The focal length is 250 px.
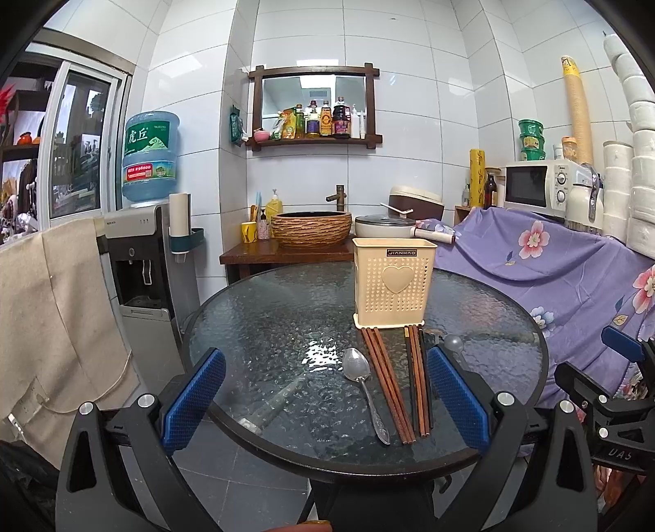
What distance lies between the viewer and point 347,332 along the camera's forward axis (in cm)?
44.2

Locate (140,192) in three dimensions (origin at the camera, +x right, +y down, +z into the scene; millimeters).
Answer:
(-749, -333, 764)

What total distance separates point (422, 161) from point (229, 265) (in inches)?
48.28

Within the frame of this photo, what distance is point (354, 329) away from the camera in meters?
0.449

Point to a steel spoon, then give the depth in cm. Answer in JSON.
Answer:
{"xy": [355, 365], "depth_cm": 32.2}

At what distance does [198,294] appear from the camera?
113.0 centimetres

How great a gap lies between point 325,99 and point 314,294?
4.043 ft

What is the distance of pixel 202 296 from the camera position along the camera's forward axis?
3.726 ft

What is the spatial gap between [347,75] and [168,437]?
5.449 ft

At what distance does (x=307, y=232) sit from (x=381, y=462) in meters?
0.919

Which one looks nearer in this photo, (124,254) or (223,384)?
(223,384)

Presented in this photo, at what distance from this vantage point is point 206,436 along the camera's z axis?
0.886 m

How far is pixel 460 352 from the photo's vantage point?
1.165ft

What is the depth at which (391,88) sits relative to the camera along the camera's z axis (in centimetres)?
117.6

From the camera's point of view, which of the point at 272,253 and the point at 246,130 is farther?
the point at 246,130

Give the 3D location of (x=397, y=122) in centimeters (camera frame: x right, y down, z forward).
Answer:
(41.6, -90.4, 125.1)

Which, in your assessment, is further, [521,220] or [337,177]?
[337,177]

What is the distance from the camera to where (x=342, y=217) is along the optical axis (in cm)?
106.5
